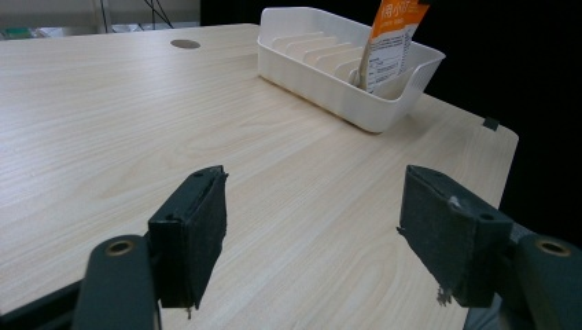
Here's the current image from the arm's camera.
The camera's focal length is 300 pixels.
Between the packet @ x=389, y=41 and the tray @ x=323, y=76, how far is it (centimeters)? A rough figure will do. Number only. 8
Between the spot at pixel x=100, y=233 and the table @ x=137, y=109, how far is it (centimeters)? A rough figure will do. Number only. 17
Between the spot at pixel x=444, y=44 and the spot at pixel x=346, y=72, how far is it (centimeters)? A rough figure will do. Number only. 68
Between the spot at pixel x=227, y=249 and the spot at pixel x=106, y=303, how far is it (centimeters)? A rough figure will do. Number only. 16
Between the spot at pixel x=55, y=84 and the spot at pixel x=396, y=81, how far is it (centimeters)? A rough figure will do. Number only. 40
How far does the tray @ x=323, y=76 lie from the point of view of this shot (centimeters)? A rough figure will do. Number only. 37
